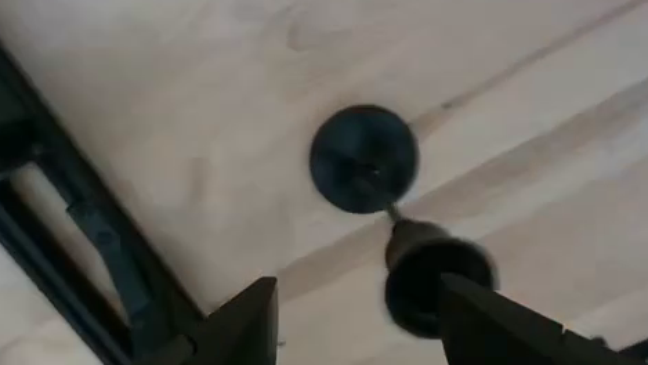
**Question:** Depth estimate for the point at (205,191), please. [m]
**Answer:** Approximately 0.29 metres

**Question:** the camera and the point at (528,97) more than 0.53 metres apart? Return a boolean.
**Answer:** False

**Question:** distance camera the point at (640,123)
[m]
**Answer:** Approximately 0.28 metres

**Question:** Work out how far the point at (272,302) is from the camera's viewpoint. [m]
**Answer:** Approximately 0.09 metres

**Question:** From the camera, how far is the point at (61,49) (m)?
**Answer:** Approximately 0.26 metres

